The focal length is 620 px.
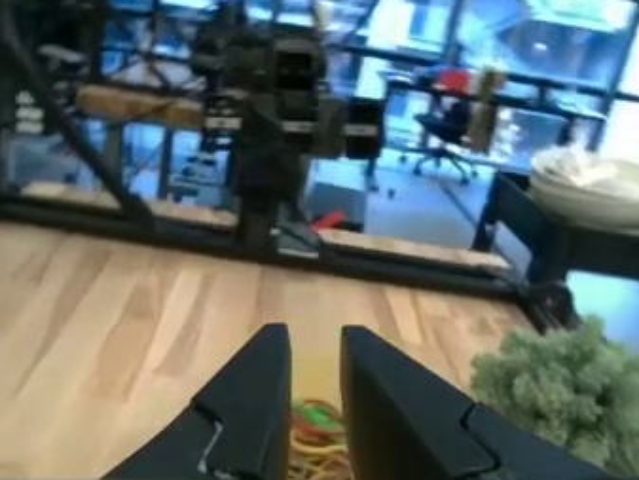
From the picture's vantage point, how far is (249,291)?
739mm

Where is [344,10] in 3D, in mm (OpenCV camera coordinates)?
(166, -1637, 4468)

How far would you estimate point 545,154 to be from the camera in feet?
4.935

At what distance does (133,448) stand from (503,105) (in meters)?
4.228

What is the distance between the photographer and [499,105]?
4277mm

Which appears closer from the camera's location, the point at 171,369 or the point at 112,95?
the point at 171,369

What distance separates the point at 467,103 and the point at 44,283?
3.933 meters

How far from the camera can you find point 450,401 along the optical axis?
78 millimetres

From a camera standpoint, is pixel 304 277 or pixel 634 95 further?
pixel 634 95

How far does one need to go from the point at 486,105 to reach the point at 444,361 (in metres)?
3.853

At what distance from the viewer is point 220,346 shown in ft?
2.001

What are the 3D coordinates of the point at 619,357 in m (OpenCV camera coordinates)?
(0.203, 0.080, 0.436)

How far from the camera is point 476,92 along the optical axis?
168.11 inches

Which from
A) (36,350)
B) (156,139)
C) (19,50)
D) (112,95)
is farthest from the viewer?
(156,139)

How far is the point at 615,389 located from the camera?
1.392 feet

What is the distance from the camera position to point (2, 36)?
2.309 feet

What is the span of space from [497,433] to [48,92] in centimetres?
79.2

